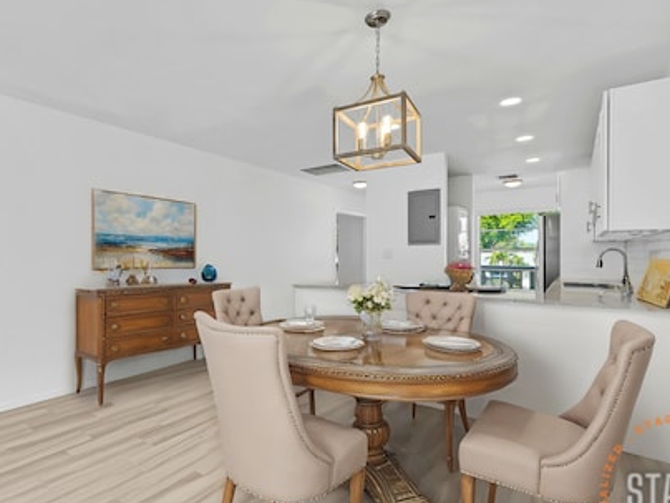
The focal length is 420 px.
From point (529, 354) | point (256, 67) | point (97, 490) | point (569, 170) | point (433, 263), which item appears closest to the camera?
point (97, 490)

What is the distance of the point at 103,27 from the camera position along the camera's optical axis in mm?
2099

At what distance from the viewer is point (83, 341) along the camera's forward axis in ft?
10.8

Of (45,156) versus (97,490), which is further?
(45,156)

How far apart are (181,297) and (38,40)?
239 centimetres

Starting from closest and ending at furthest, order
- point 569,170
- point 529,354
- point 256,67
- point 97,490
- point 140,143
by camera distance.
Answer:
1. point 97,490
2. point 256,67
3. point 529,354
4. point 140,143
5. point 569,170

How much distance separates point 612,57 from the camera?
2.98m

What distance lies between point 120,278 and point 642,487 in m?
3.97

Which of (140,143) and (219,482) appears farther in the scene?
(140,143)

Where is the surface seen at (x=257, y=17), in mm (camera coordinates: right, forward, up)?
(-418, 2151, 1220)

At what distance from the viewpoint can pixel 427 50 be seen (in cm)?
266

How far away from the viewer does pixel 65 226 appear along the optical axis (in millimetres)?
3324

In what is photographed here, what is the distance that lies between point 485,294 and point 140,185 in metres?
3.29

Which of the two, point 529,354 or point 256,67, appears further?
point 529,354

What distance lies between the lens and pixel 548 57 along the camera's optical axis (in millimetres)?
2900

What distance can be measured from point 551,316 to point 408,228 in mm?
2400

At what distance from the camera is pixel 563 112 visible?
399cm

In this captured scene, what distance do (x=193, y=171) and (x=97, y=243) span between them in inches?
57.2

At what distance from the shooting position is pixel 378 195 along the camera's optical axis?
18.3 feet

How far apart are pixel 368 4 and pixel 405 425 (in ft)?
8.78

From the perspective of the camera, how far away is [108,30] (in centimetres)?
213

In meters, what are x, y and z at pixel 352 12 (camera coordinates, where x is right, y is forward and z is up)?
(0.06, 2.18, 1.21)

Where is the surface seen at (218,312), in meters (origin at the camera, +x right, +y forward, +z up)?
(-0.86, 2.93, -0.44)
